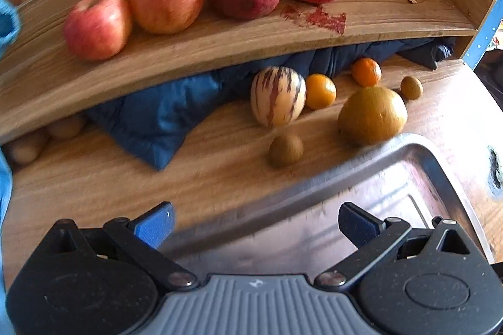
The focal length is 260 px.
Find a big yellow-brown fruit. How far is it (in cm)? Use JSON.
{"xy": [373, 115], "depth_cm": 19.4}
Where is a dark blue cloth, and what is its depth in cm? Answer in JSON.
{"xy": [150, 121], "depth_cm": 20.3}
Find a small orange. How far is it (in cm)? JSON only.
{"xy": [321, 89], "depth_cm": 22.9}
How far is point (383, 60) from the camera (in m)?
0.282
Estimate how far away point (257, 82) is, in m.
0.208
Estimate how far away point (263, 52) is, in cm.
20.3
